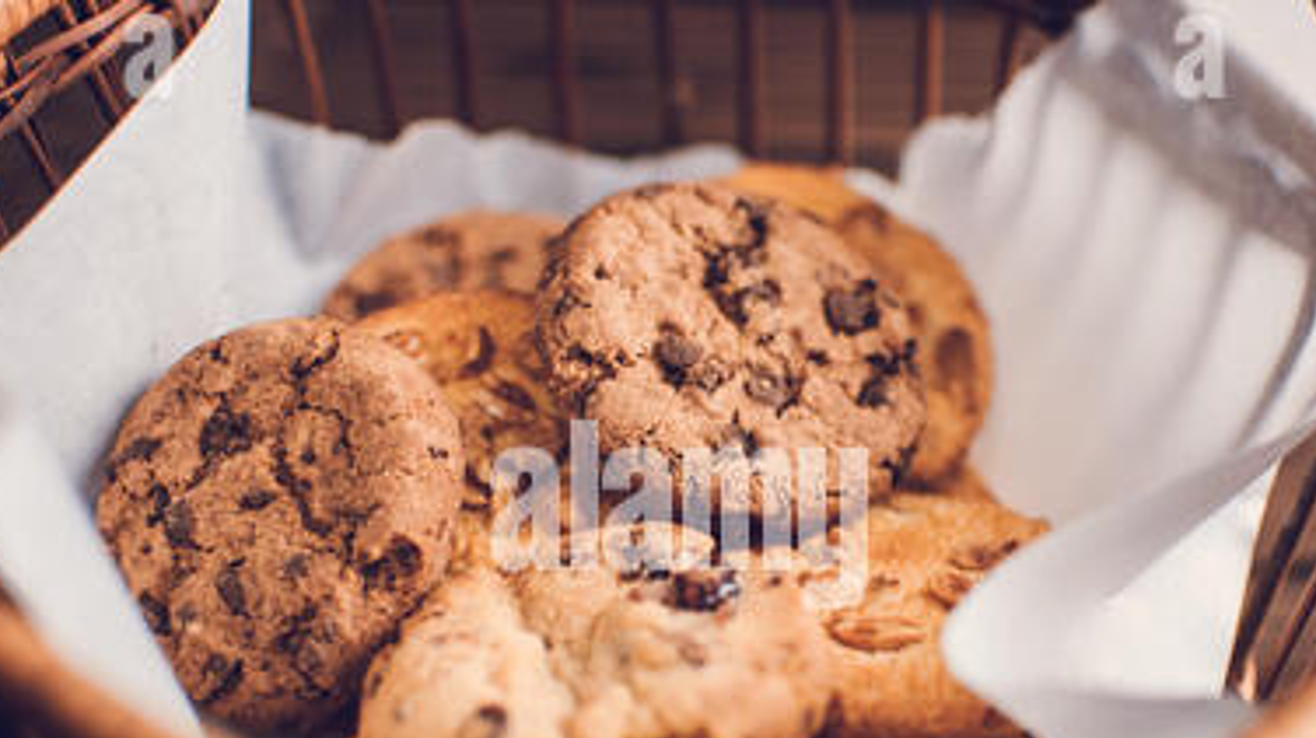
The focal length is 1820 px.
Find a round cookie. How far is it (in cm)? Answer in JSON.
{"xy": [596, 694], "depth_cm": 26.9}
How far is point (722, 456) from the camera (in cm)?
30.6
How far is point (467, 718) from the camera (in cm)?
26.3
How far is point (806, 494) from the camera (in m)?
0.310
